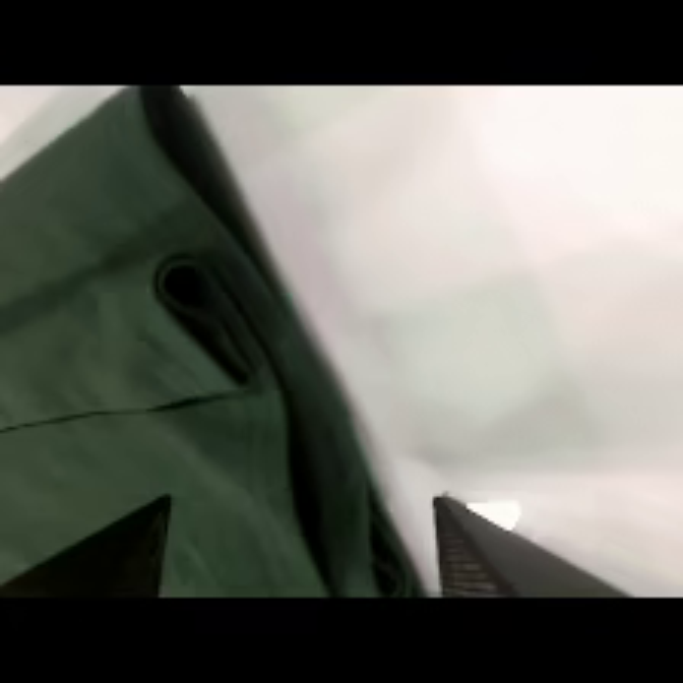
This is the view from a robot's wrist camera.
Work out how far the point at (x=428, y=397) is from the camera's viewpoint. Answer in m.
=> The distance between the lens and the point at (x=428, y=397) is 0.177 metres.
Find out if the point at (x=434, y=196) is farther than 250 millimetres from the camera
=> Nope.
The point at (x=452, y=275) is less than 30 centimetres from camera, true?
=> Yep.
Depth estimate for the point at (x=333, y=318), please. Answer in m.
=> The point at (x=333, y=318) lies at roughly 0.178 metres from the camera.
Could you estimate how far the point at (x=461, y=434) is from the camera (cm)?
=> Looking through the camera, the point at (x=461, y=434) is about 17.8 centimetres away.
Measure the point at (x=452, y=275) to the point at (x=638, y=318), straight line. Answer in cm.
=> The distance from the point at (x=452, y=275) to the point at (x=638, y=318) is 3.8 centimetres.
